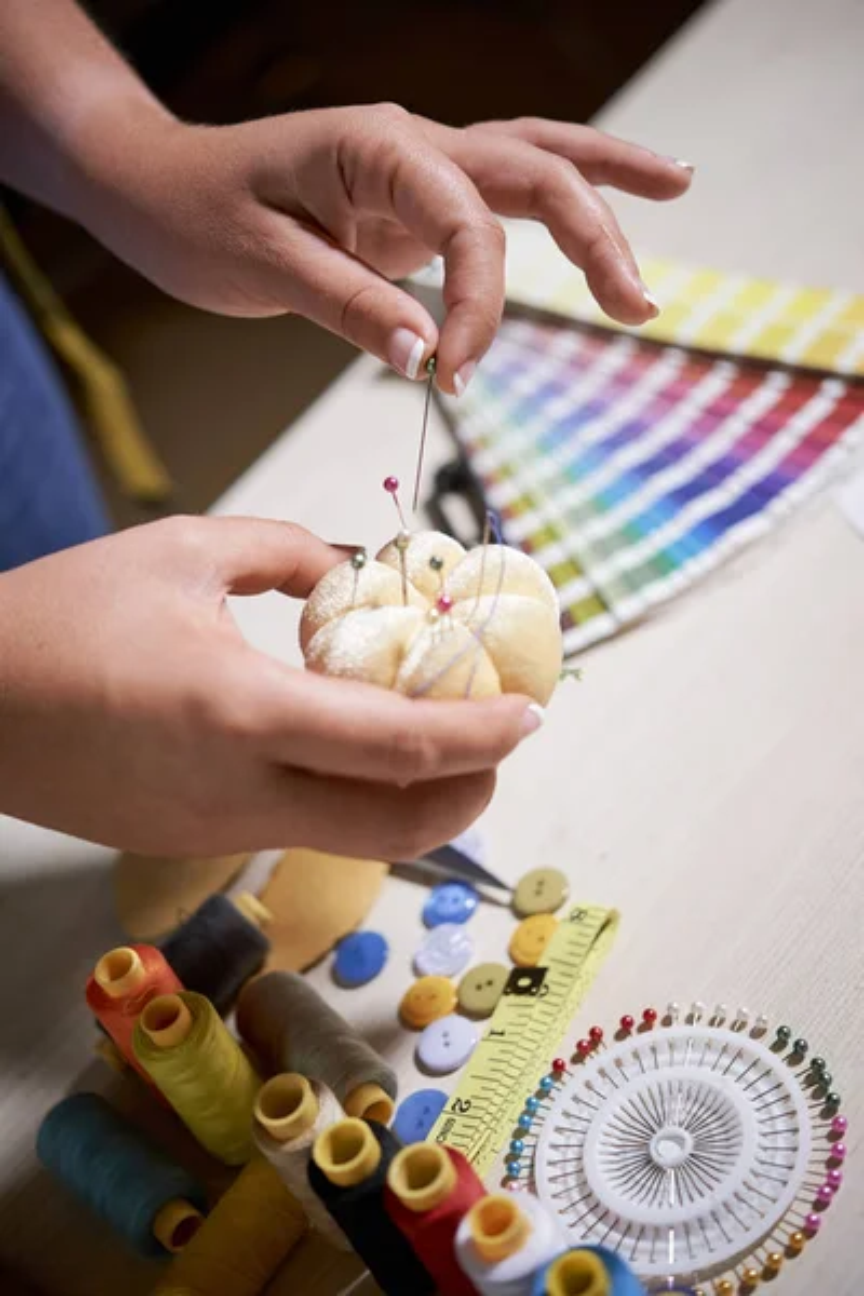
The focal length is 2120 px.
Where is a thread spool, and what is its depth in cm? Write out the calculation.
Location: (119, 1176)
Endpoints: (50, 1111), (191, 1238)
Size in the image = √((191 - 50)² + (1238 - 1111)²) = 190 px
Actual size ≈ 5.5 cm
Depth = focal length × actual size / size in the image = 2120 × 5.5 / 190 = 61.4 cm
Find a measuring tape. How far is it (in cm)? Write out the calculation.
Location: (523, 1037)
Endpoints: (459, 1150), (597, 908)
Size in the image = √((597 - 459)² + (1150 - 908)²) = 279 px
Actual size ≈ 8.1 cm
Depth = focal length × actual size / size in the image = 2120 × 8.1 / 279 = 61.5 cm
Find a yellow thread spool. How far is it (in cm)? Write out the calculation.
Location: (199, 1072)
Endpoints: (158, 996), (247, 1158)
Size in the image = √((247 - 158)² + (1158 - 996)²) = 185 px
Actual size ≈ 5.2 cm
Depth = focal length × actual size / size in the image = 2120 × 5.2 / 185 = 59.6 cm
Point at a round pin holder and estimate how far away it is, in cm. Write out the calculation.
Location: (685, 1148)
Endpoints: (517, 1130), (841, 1161)
Size in the image = √((841 - 517)² + (1161 - 1130)²) = 325 px
Actual size ≈ 8.8 cm
Depth = focal length × actual size / size in the image = 2120 × 8.8 / 325 = 57.4 cm
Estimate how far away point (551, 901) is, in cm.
64.8
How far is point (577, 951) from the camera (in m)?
0.63
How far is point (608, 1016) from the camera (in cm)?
61.5
